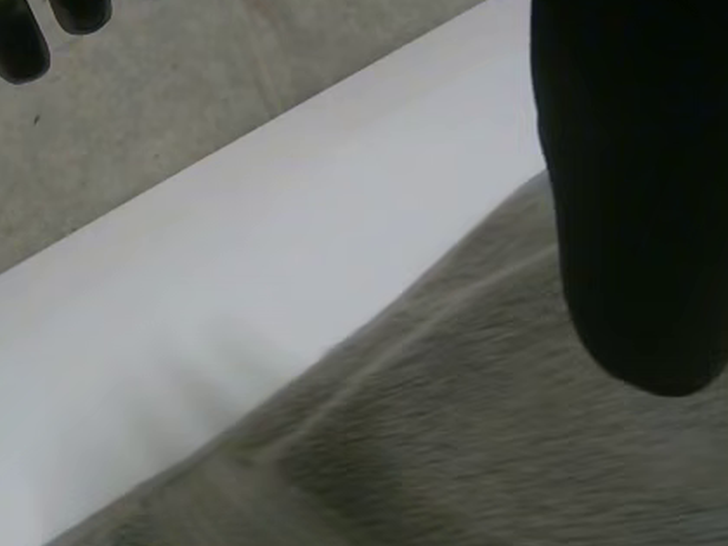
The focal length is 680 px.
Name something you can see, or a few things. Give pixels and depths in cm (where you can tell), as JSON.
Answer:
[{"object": "white table", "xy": [85, 396], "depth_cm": 38.6}, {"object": "grey towel", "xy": [517, 517]}]

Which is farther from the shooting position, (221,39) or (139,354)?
(221,39)

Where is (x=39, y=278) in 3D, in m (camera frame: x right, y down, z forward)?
(-0.257, 0.004, 0.515)

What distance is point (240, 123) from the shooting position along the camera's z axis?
645 millimetres

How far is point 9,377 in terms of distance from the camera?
16.28 inches

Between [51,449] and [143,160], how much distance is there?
31.7cm

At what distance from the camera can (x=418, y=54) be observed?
0.695 metres

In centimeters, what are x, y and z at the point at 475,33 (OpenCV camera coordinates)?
(11.3, -24.5, 69.9)

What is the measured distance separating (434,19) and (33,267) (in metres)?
0.487

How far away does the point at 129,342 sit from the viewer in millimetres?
421

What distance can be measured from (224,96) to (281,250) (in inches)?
9.00

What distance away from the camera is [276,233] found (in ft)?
1.622

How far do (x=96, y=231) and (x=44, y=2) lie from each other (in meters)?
0.192

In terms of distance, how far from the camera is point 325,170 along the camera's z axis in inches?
21.74

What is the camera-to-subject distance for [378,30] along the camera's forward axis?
2.317 ft

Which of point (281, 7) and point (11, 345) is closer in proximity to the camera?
point (11, 345)

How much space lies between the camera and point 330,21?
672mm
